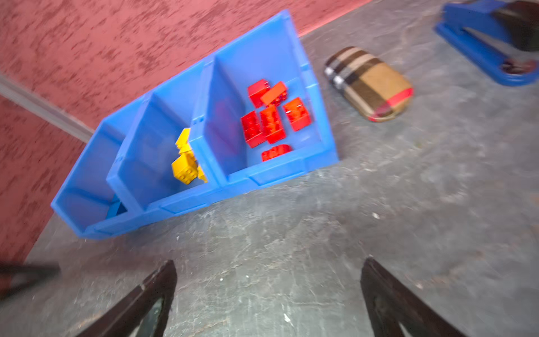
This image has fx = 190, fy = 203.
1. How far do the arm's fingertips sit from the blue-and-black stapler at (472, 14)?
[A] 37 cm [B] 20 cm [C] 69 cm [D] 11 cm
A
